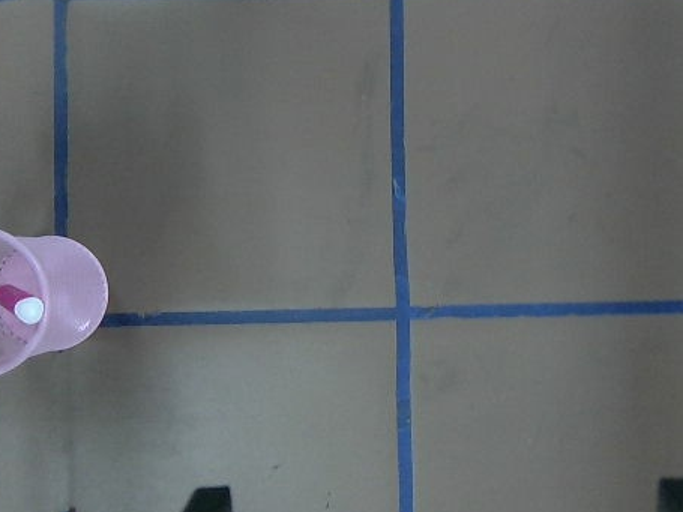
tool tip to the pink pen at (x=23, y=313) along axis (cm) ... 22.7
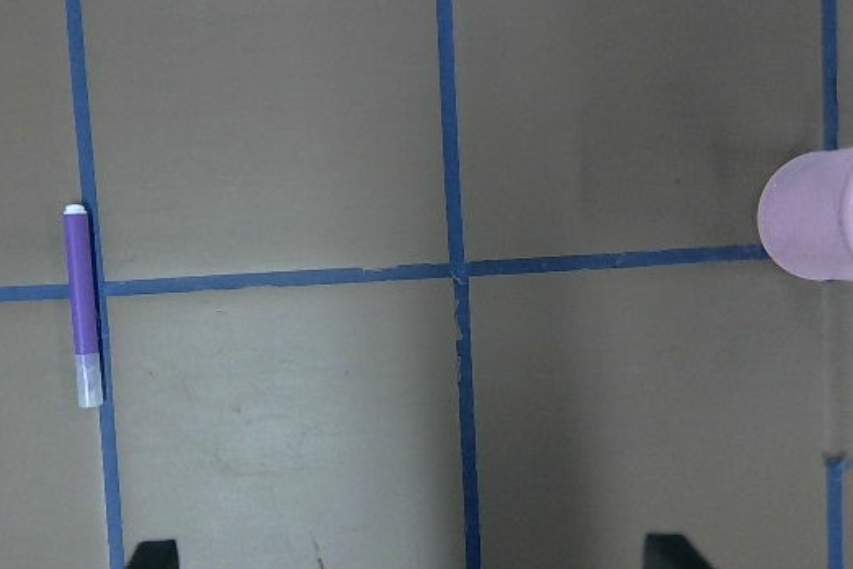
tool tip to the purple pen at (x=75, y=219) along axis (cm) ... 33.9
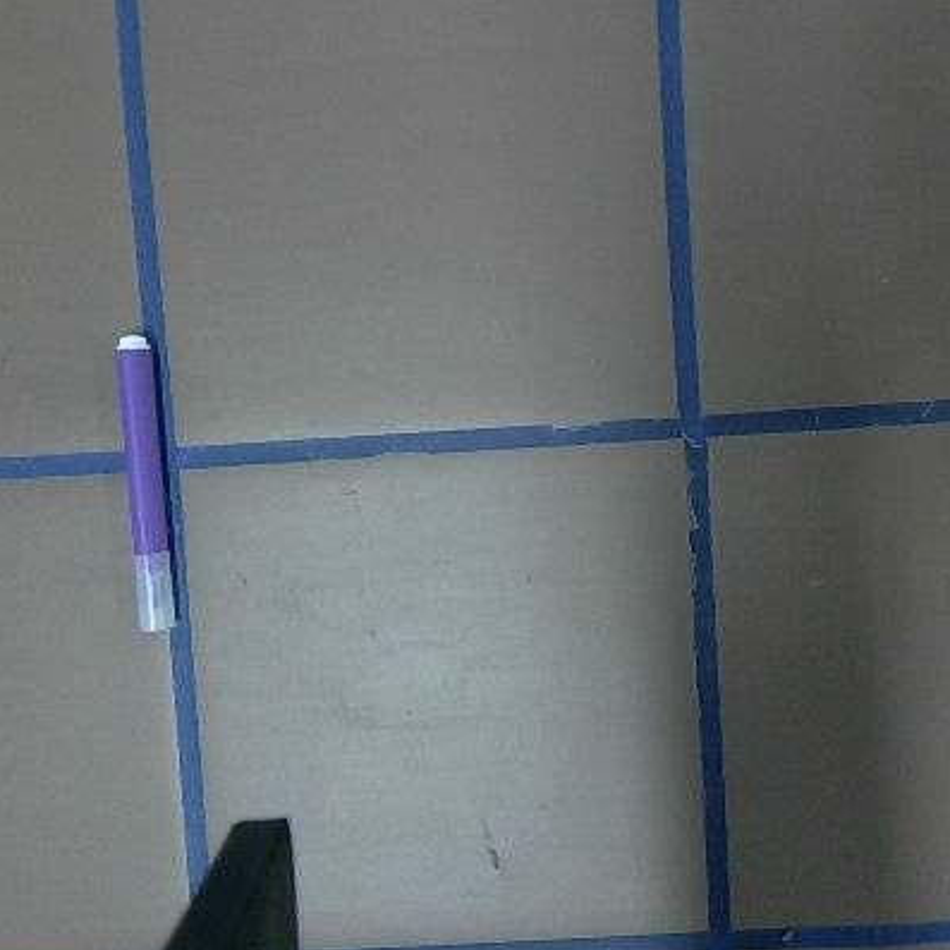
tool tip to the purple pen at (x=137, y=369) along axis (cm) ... 34.2
